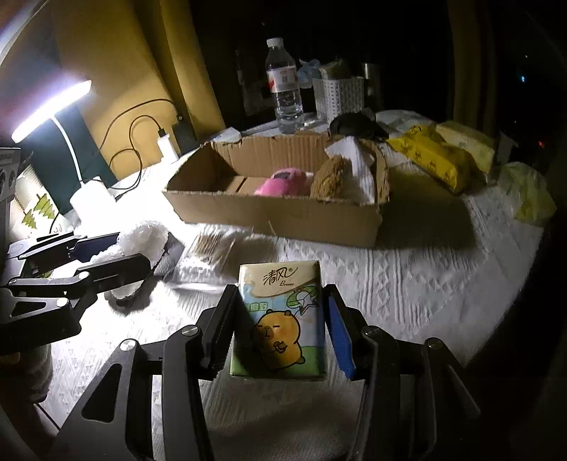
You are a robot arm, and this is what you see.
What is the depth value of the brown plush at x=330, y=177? The camera is 225 mm from the brown plush at x=330, y=177.
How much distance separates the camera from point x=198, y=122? The camera is 428 mm from point x=198, y=122.
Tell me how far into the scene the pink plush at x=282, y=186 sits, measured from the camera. About 246 mm from the camera.
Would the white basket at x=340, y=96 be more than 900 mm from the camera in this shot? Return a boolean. false
